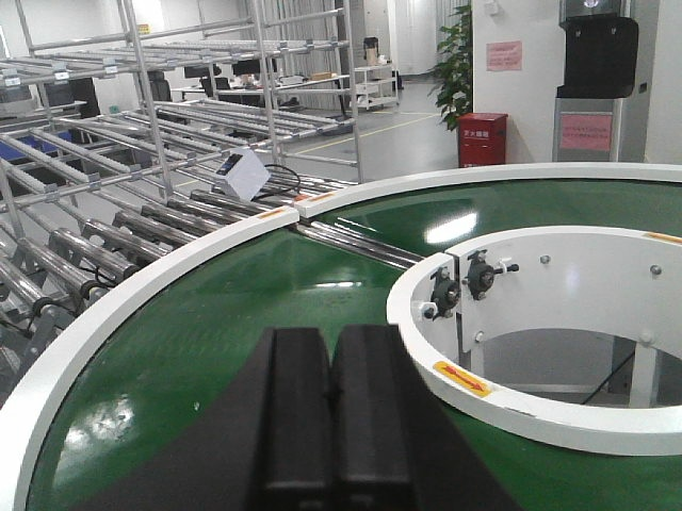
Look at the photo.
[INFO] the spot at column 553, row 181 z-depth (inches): 57.7
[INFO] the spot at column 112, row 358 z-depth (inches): 33.7
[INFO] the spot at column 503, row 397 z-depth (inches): 24.3
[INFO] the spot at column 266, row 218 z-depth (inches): 51.5
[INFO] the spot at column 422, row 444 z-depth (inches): 3.2
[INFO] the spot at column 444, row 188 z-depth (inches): 59.0
